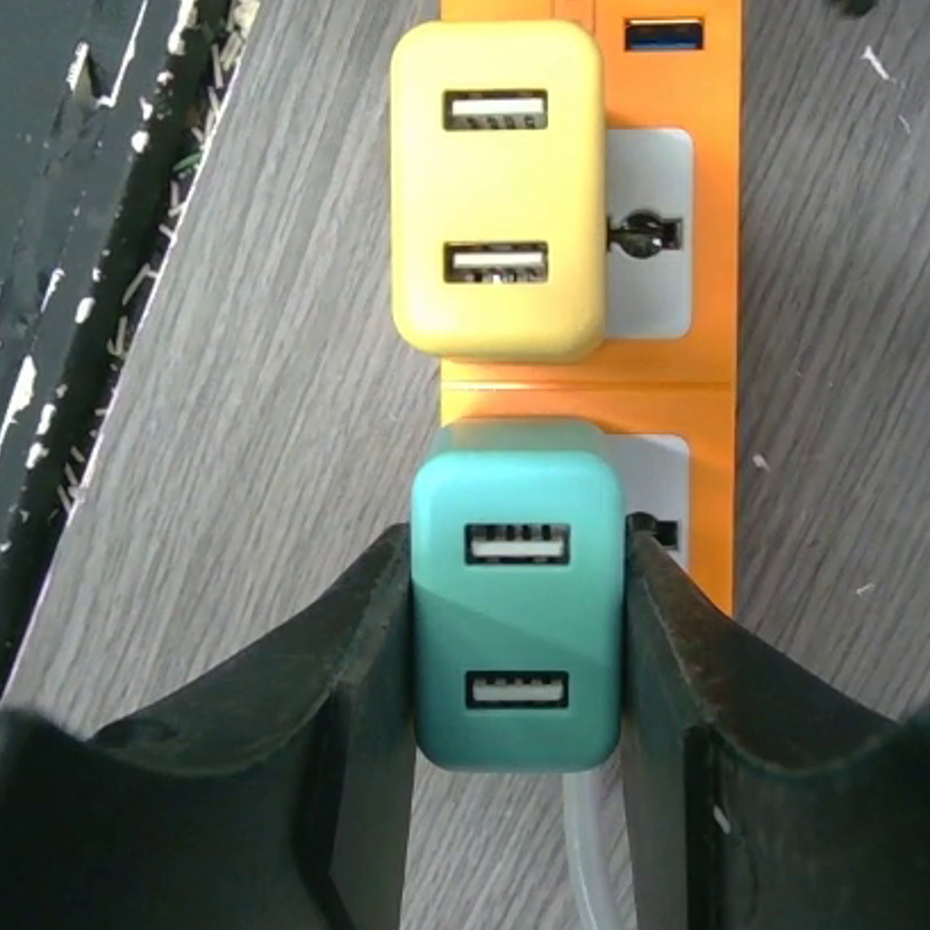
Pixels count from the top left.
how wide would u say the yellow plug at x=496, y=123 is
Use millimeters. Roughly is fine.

25

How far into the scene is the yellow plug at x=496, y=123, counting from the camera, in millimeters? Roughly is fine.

117

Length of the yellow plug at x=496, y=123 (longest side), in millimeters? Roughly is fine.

39

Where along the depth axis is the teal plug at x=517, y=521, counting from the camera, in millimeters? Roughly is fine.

116

